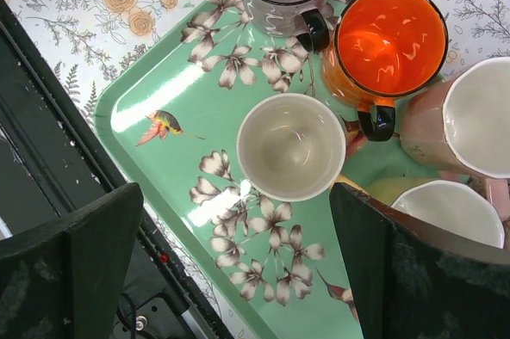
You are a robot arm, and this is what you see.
A speaker who always confuses left and right asks for 'the left one' of the pink mug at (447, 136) and the black handle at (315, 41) in this picture. Which do they actually want, the black handle or the pink mug?
The pink mug.
Leave the leftmost of the two items and take the other. Which one gets taken, the black handle or the pink mug?
The pink mug.
